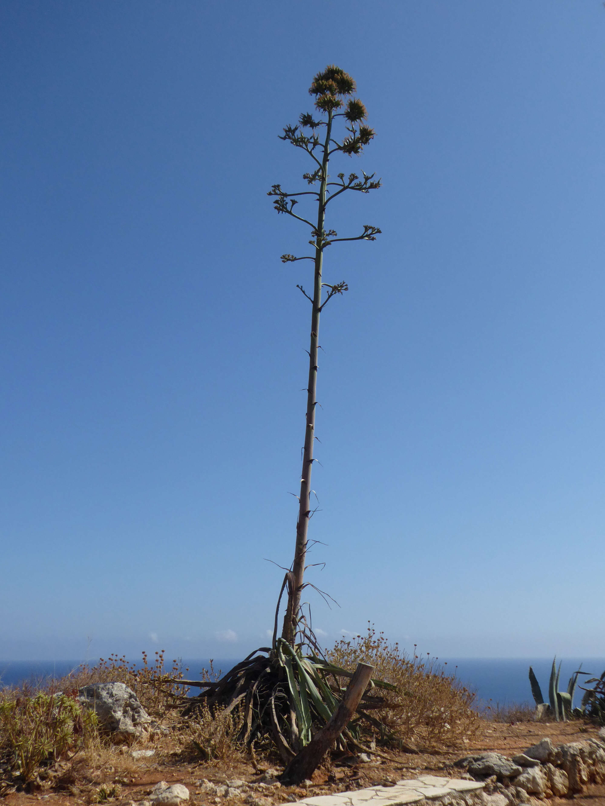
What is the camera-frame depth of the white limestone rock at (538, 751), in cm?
593.4
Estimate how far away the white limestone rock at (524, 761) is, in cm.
571.1
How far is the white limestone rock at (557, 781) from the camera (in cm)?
572.7
